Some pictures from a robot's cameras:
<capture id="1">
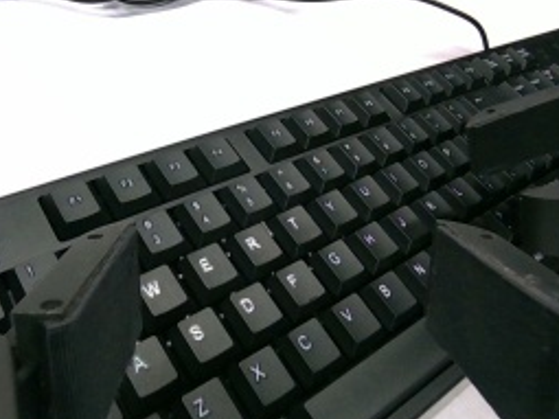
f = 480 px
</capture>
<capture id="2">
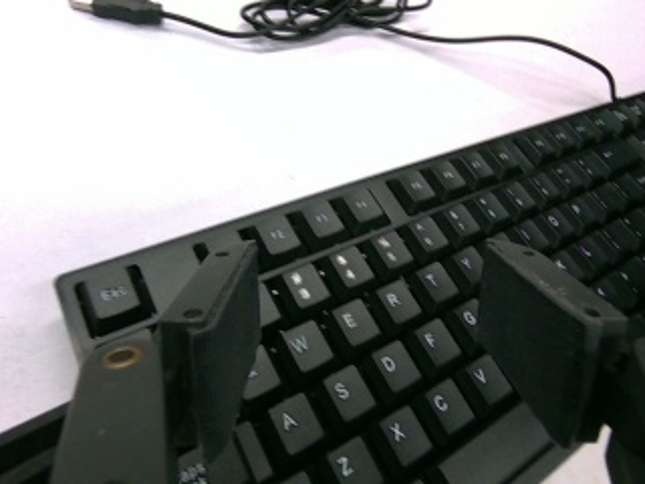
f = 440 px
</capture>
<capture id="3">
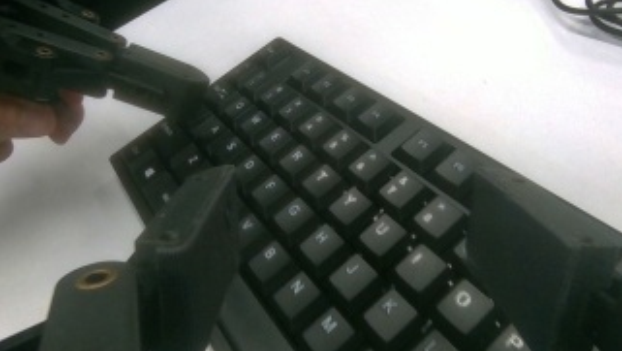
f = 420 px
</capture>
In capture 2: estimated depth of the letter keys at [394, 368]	14.3 centimeters
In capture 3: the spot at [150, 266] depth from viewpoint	6.8 centimeters
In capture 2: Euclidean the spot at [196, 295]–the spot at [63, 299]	8.0 centimeters
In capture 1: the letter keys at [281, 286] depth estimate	15.6 centimeters
